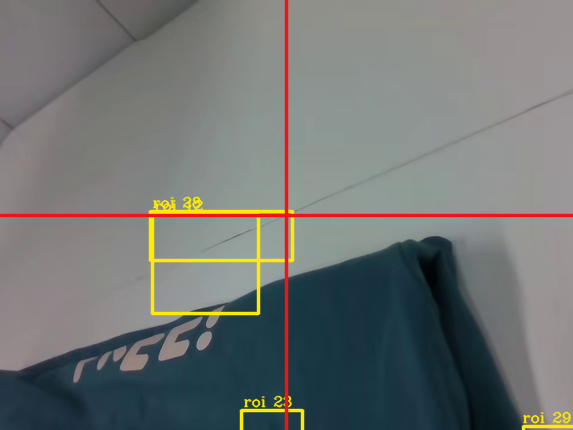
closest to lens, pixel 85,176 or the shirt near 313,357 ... shirt near 313,357
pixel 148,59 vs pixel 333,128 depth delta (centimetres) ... 43
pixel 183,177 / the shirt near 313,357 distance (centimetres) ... 32
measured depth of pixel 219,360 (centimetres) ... 36
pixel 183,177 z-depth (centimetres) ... 58
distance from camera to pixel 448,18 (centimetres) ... 46
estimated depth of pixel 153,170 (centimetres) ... 64
